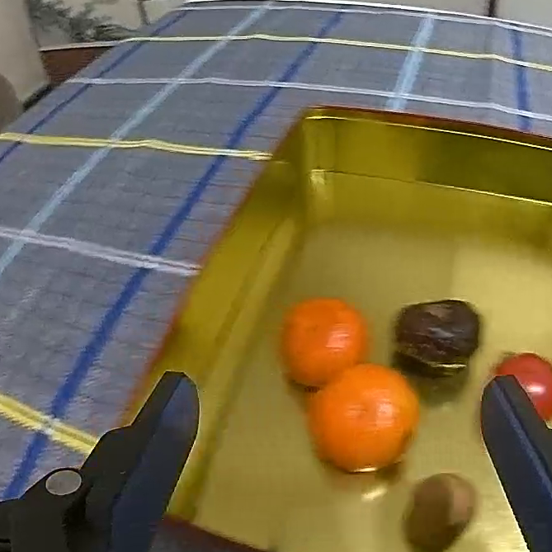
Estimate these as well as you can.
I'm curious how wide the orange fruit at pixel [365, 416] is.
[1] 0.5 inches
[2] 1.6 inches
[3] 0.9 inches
2
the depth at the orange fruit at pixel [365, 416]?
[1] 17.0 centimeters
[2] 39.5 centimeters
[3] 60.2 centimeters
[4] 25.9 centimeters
1
